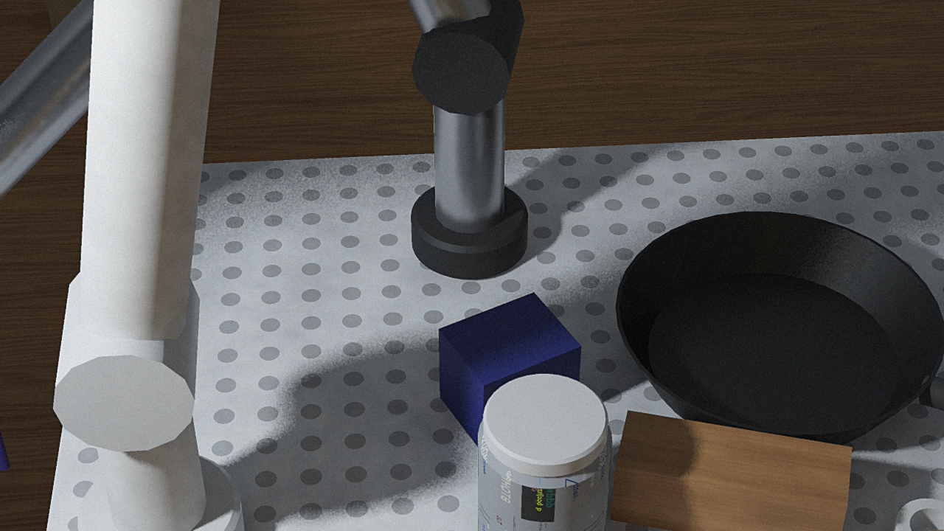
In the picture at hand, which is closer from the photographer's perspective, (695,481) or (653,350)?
(695,481)

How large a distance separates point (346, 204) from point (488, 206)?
0.496 feet

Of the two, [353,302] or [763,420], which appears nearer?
[763,420]

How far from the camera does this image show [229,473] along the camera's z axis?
1164mm

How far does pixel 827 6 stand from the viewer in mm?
3028

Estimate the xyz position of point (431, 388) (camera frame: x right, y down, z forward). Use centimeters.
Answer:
(-3.0, 9.1, 122.6)

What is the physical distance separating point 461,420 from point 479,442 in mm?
135

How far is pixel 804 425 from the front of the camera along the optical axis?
3.911 feet

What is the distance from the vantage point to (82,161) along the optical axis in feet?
8.798

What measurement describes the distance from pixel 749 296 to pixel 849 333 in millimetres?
82

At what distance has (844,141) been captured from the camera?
1.453 meters

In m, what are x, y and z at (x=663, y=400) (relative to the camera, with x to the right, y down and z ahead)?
(0.140, 0.099, 1.215)

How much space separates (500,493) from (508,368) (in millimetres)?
118

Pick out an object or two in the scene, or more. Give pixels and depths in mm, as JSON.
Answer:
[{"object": "jar", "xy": [543, 457], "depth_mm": 1024}]

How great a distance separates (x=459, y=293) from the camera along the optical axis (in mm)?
1304

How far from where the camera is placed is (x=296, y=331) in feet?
4.172

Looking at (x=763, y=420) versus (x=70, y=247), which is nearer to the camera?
(x=763, y=420)

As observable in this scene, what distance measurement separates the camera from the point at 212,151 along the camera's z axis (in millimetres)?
2702
